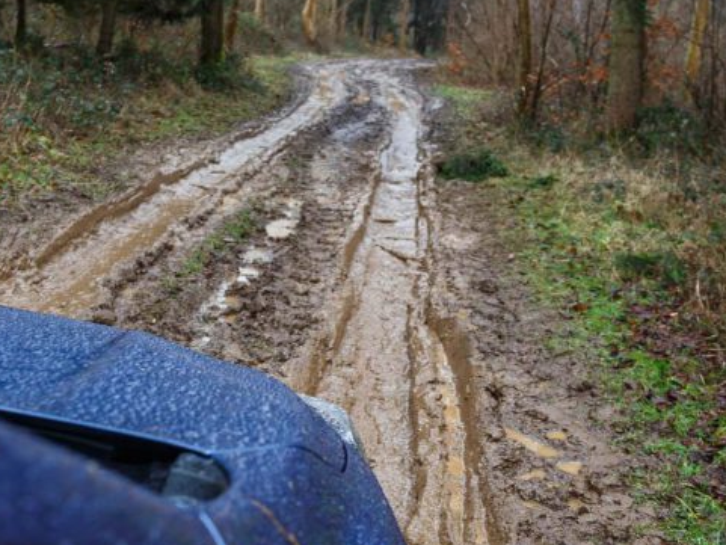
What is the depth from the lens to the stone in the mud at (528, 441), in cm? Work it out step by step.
Opposite edges: (502, 429), (557, 458)
Real size across the line of sight ~ 34.5 cm
Apparent size = sqrt((557 - 502)**2 + (458 - 429)**2) = 62 px
Focal length ~ 820 px
Depth = focal length * real size / apparent size = 820 * 34.5 / 62 = 456.3 cm
